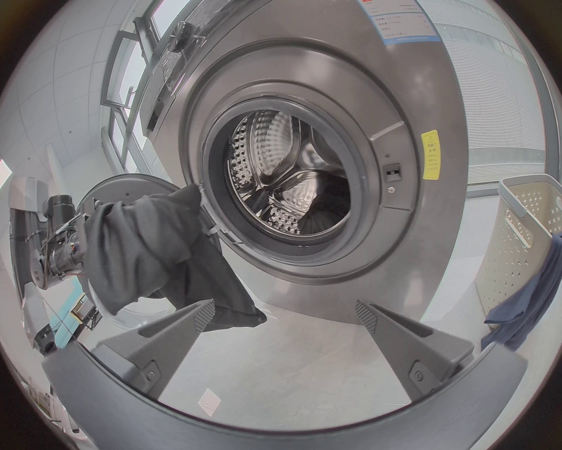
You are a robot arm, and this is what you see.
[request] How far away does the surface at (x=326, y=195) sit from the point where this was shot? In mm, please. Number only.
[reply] 519
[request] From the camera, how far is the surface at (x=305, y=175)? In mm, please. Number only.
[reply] 517
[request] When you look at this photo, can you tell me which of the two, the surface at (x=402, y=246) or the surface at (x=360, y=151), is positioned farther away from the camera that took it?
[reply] surface at (x=402, y=246)
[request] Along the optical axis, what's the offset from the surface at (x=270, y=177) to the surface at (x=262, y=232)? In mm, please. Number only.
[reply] -172
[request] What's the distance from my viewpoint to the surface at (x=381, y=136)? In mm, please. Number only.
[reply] 136
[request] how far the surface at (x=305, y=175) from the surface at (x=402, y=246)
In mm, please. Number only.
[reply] 396
